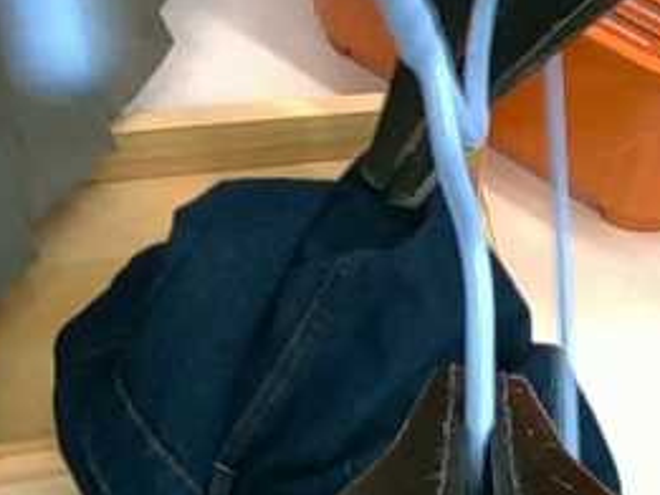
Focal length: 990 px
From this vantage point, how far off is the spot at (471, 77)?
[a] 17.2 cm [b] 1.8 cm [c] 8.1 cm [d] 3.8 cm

a

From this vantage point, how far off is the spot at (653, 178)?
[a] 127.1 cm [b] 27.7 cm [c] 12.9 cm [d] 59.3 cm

d

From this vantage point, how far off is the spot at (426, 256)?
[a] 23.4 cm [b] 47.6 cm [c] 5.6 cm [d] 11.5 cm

b

